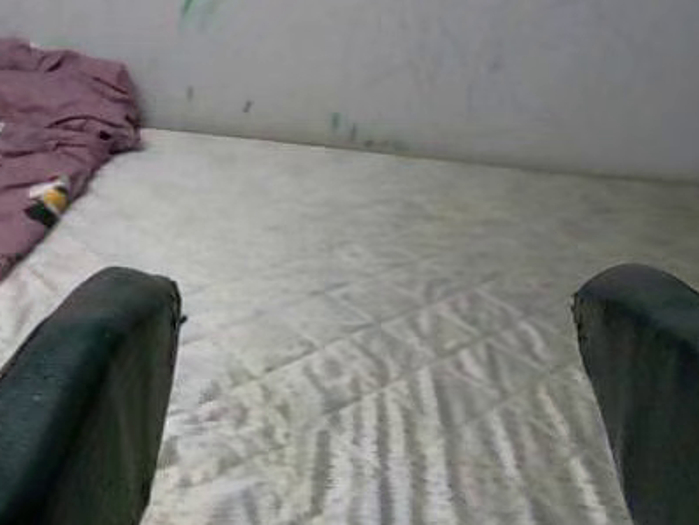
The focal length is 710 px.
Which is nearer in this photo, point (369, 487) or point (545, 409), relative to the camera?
point (369, 487)

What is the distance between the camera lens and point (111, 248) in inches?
38.87

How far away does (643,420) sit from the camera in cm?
8.8

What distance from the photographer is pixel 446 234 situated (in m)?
1.148

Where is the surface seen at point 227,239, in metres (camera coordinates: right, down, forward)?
(-0.180, -0.034, 1.045)

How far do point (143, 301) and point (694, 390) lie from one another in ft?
0.204

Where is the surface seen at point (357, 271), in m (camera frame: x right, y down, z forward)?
(0.010, 0.012, 1.003)

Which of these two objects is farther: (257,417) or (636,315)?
(257,417)

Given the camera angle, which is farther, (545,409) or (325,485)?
(545,409)

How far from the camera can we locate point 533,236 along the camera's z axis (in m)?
1.179

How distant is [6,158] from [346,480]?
0.807 meters

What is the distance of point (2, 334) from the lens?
792 mm

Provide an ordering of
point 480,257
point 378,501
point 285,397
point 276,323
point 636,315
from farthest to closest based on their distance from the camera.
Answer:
1. point 480,257
2. point 276,323
3. point 285,397
4. point 378,501
5. point 636,315

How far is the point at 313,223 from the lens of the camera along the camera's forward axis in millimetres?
1125

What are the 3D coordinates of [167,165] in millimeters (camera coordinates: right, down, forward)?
(-325, -172, 1260)

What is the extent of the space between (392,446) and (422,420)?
5.4 cm

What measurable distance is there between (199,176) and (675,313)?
1202 millimetres

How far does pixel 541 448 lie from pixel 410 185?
0.675 metres

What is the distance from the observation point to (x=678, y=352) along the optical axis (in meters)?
0.079

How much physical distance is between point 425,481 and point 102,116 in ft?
3.019

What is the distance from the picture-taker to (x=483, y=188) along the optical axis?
1335mm

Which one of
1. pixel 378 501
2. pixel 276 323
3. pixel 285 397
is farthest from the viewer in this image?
pixel 276 323

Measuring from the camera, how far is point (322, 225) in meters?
1.123
